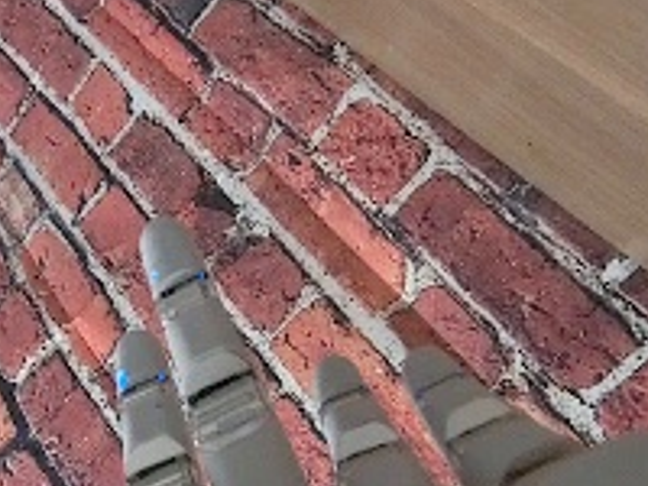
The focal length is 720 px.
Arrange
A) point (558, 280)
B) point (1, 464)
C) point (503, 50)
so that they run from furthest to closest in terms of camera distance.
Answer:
1. point (1, 464)
2. point (558, 280)
3. point (503, 50)

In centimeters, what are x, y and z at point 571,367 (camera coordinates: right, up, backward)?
(16.6, -8.3, -53.1)

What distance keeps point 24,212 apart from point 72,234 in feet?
0.285

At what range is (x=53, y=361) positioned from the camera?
0.638 meters

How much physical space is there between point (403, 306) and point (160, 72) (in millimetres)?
351

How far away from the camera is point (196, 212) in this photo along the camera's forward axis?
26.30 inches

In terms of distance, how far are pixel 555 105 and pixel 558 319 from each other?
0.150 meters

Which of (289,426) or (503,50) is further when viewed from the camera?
(289,426)

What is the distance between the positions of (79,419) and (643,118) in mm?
465

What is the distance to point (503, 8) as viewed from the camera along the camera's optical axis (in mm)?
427

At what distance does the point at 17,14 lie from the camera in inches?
33.72

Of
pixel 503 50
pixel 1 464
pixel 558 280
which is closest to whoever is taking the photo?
pixel 503 50

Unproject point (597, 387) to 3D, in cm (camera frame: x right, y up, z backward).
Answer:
(18.0, -9.3, -52.3)

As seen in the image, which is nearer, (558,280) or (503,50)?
(503,50)

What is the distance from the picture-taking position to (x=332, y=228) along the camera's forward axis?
61.7cm

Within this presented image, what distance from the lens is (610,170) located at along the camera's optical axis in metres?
0.472

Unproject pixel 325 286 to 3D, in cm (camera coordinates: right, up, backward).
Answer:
(-0.2, -3.5, -59.5)

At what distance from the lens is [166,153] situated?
0.710m

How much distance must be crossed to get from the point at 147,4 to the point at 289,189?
28.3cm

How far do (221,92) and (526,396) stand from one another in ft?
1.237

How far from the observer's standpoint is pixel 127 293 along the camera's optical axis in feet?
2.123

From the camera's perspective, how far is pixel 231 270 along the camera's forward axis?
626 mm
